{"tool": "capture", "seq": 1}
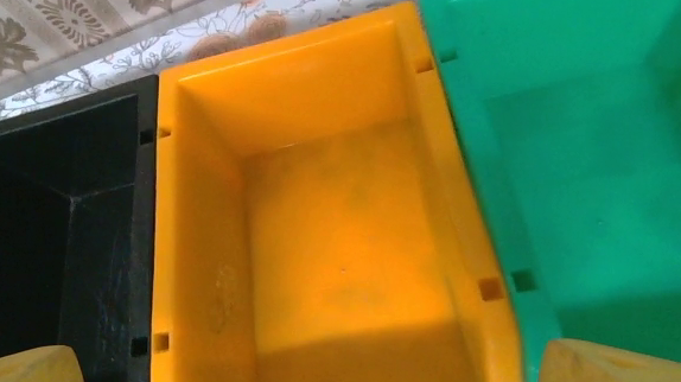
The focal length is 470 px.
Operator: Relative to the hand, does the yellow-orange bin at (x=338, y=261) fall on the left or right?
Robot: Hmm, right.
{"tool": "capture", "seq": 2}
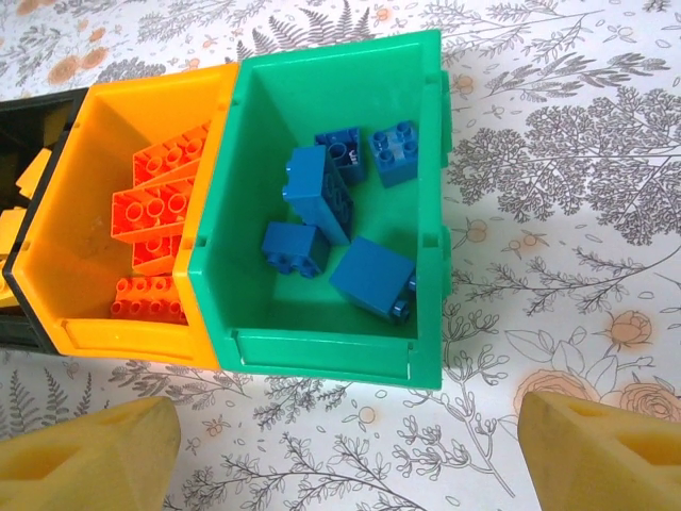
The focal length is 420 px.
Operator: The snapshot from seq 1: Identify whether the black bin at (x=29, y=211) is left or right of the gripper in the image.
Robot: Left, no doubt.
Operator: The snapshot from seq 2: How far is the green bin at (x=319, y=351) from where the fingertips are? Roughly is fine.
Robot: approx 0.12 m
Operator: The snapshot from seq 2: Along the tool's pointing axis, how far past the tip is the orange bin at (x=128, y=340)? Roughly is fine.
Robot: 0.13 m along the approach axis.
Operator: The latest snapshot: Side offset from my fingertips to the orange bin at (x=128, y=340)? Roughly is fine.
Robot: 0.13 m left, approximately.
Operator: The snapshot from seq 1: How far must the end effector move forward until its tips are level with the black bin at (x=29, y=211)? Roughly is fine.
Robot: The black bin at (x=29, y=211): 0.17 m.
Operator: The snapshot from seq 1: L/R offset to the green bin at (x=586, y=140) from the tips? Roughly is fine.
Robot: 0.14 m right.
